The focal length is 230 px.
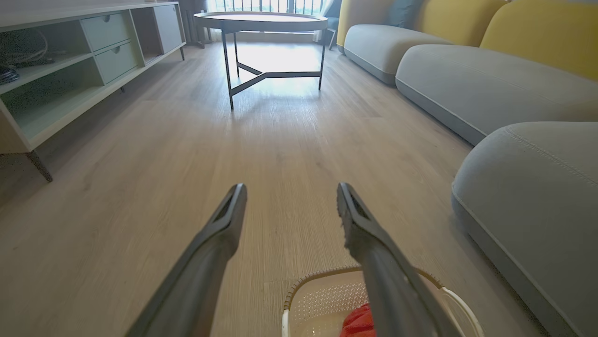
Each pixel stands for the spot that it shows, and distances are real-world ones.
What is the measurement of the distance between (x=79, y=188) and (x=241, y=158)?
57.5 centimetres

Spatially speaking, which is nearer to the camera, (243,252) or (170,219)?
(243,252)

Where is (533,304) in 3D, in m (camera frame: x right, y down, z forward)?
(0.503, 0.304, 0.453)

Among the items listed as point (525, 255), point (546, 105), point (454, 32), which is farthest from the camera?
point (454, 32)

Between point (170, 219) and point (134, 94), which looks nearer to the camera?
point (170, 219)

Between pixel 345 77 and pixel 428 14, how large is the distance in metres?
0.942

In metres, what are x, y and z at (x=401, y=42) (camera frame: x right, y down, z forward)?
(0.729, -0.834, 1.590)

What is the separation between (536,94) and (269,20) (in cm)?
113.4

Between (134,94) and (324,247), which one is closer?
(324,247)

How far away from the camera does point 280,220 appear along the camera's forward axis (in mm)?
700

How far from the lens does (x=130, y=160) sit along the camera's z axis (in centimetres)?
92.0

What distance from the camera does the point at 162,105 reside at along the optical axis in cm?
136.1

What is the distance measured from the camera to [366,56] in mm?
1972

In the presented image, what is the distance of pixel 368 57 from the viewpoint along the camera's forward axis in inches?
76.29

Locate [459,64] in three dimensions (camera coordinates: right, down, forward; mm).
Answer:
(786, -470, 1090)

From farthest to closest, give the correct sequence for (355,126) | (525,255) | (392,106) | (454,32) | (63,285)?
(454,32) > (392,106) > (355,126) > (63,285) > (525,255)

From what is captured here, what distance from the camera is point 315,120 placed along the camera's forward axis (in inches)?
49.29

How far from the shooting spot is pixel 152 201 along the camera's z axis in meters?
0.749

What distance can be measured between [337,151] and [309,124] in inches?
11.24

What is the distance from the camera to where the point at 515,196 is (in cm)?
47.8

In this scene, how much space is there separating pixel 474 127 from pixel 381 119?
1.421 feet

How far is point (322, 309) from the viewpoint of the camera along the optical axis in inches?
17.93

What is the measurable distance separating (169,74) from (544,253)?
2.234 m
